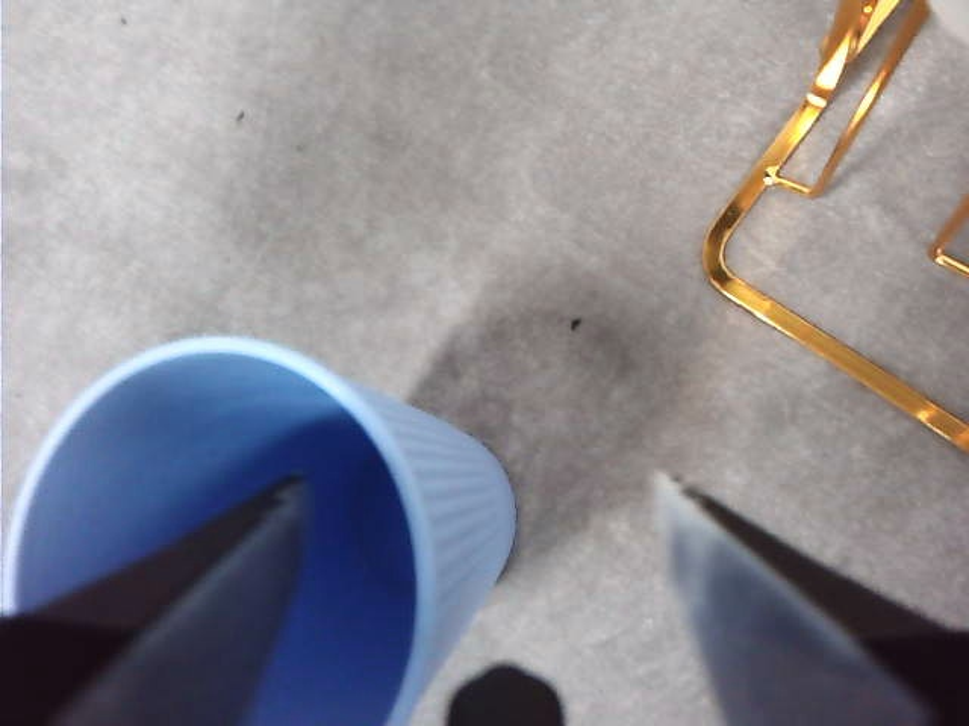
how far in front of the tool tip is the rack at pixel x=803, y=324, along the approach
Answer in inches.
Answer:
2.5 inches
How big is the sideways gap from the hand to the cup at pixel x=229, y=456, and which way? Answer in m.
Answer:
0.063 metres left
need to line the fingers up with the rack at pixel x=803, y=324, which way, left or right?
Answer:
right
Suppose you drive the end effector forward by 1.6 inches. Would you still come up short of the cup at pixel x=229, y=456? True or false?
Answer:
false
